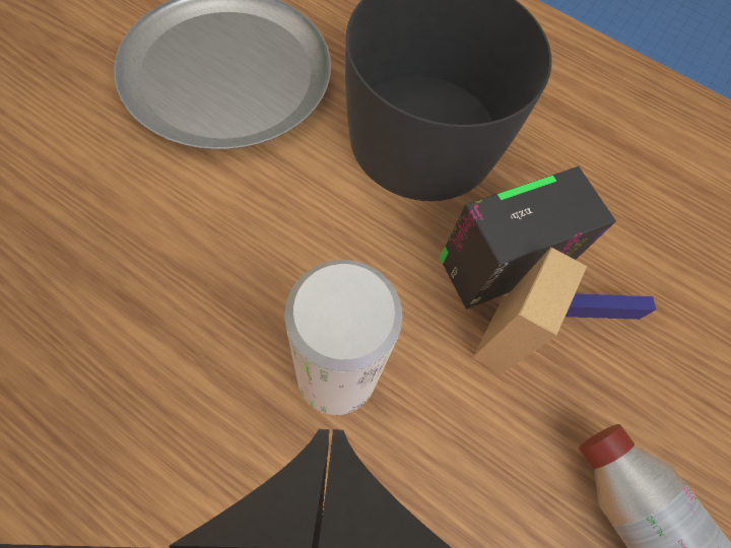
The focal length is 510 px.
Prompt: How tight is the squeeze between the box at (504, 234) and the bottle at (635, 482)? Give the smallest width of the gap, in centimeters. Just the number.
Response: 11.0

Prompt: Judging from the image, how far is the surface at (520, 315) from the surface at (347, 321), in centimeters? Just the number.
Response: 10.5

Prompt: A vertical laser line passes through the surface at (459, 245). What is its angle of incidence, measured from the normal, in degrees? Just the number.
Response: 90

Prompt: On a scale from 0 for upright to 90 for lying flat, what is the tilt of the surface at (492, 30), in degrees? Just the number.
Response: 3

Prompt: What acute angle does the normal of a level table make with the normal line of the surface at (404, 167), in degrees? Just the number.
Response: 85

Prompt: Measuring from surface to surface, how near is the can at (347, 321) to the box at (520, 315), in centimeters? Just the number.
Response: 7.0

